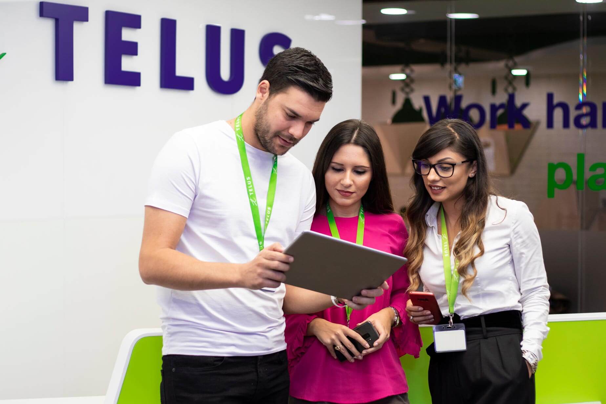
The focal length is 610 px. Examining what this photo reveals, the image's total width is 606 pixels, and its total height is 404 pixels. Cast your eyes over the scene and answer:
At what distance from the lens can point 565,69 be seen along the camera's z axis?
6.56 meters

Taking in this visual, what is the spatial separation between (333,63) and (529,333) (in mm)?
2956

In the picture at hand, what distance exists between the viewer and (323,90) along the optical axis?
6.49ft

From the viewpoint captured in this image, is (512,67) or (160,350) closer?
(160,350)

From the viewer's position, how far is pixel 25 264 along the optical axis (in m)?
3.71

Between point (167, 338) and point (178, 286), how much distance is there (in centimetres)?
26

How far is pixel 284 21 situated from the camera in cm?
452

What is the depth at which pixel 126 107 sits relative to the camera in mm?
3924

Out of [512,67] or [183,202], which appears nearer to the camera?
[183,202]

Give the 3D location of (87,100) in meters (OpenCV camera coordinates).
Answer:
(-1.35, -0.63, 3.80)

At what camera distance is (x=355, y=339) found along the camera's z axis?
218 centimetres

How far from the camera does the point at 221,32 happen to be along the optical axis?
427cm

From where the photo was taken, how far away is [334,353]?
224 cm

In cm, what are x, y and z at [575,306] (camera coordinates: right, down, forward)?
(296, 113, 658)

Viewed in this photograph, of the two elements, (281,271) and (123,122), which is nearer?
(281,271)

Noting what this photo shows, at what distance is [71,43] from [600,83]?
213 inches

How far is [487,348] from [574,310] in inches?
193

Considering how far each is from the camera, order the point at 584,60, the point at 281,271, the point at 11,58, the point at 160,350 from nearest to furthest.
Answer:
the point at 281,271, the point at 160,350, the point at 11,58, the point at 584,60

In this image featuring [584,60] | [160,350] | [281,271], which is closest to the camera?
[281,271]

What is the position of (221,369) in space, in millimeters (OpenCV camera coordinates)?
(-247, 508, 1837)

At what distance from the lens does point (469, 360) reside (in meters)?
2.29

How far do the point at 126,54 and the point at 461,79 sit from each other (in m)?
3.97

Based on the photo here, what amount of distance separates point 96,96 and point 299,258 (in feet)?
8.70
